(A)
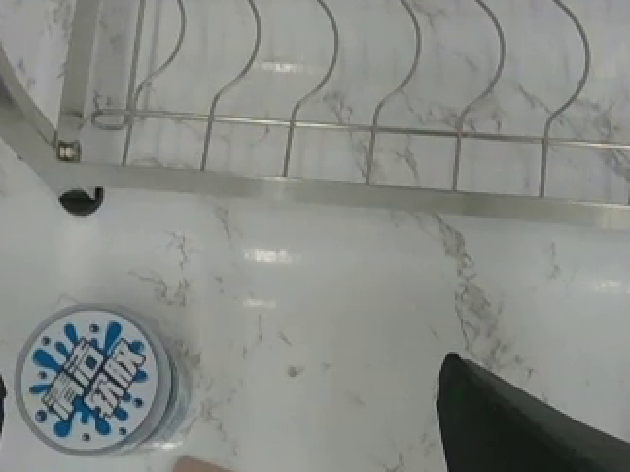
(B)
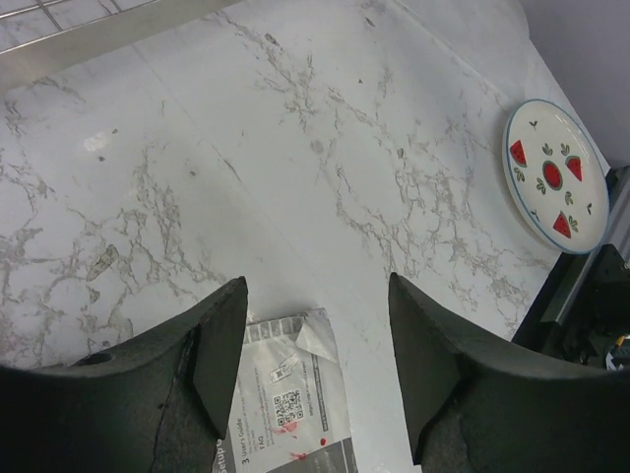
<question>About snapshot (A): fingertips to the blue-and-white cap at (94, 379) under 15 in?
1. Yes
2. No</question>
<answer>1.</answer>
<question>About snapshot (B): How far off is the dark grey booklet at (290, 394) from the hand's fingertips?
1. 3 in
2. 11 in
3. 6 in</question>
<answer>3.</answer>
